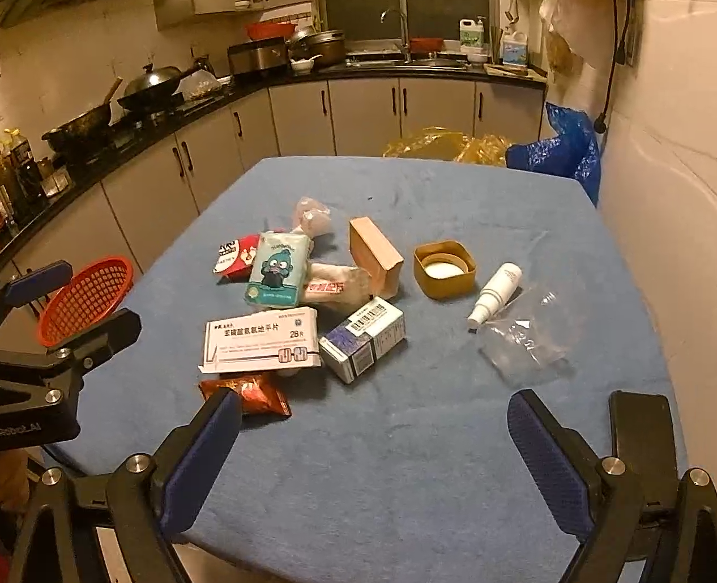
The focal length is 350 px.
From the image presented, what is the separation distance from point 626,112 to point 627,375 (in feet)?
2.106

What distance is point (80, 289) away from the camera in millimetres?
490

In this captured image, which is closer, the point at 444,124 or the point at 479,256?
the point at 479,256

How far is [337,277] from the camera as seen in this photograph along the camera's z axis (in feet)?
1.079

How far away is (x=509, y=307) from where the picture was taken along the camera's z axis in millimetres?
351

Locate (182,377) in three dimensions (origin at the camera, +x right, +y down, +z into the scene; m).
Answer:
(-0.186, 0.089, 0.324)

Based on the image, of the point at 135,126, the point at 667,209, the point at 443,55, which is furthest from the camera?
the point at 443,55

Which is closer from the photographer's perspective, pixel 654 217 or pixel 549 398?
pixel 549 398

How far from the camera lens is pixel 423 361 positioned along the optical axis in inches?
12.67

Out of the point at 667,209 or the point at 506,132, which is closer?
the point at 667,209

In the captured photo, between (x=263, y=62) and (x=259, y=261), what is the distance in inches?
67.32

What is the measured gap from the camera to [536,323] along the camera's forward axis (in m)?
0.336

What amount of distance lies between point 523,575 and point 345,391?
8.68 inches

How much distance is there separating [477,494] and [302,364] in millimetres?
177

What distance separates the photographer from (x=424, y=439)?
263 mm

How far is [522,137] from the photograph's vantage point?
4.798 feet

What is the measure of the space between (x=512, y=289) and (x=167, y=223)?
1265 millimetres

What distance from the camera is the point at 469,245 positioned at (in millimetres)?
451

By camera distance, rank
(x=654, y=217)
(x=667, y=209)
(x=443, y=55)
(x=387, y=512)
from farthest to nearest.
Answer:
(x=443, y=55) → (x=654, y=217) → (x=667, y=209) → (x=387, y=512)

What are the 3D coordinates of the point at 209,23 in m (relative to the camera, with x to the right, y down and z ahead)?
(-0.991, -1.731, 1.601)

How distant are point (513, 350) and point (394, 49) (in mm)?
2179

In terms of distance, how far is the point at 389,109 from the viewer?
1.569 m

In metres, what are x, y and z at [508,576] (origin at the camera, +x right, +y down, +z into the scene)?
(0.105, 0.204, 0.168)
